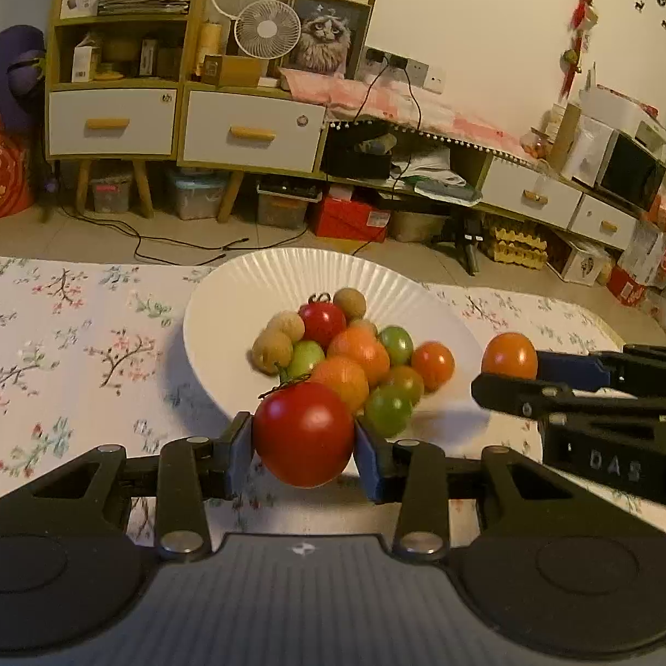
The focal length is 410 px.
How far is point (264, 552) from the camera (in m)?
0.059
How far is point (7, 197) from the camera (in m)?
0.951
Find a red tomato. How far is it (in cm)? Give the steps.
Position in the image: (304, 433)
Endpoints: (278, 388), (330, 480)
Apparent size = √((330 - 278)² + (480 - 388)²) = 106 px
True size ≈ 3.7 cm
Distance from the camera = focal length × true size / apparent size = 410 × 3.7 / 106 = 14.3 cm
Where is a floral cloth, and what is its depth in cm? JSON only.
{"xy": [15, 350], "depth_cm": 23.6}
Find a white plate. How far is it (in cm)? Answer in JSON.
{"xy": [261, 279], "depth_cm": 30.0}
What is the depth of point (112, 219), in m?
1.052
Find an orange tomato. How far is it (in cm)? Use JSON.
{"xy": [509, 355], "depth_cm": 18.3}
